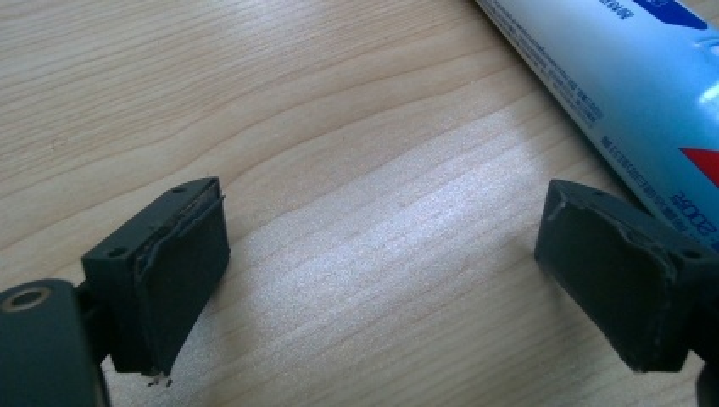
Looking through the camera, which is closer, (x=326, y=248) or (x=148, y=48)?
(x=326, y=248)

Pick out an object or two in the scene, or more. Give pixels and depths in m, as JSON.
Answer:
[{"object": "tube", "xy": [628, 94], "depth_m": 0.097}]

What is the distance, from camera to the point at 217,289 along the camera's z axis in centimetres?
10.0

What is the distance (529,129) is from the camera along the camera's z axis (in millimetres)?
121

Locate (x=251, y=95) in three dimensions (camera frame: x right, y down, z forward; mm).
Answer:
(-36, -37, 124)

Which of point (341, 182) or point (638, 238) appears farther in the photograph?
point (341, 182)

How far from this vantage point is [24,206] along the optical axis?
0.351 ft

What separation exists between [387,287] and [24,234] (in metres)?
0.10

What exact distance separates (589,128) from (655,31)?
1.09 inches

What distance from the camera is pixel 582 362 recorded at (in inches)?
3.68

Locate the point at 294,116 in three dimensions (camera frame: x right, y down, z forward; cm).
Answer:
(-2.2, -2.9, 12.1)

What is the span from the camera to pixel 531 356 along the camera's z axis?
0.09 metres

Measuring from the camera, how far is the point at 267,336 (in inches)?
3.71

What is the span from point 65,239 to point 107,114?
0.04 metres

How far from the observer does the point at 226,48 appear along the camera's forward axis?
5.22 inches

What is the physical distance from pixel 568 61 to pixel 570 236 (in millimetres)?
61

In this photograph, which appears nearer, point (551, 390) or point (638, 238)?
point (638, 238)

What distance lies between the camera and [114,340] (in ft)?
0.20
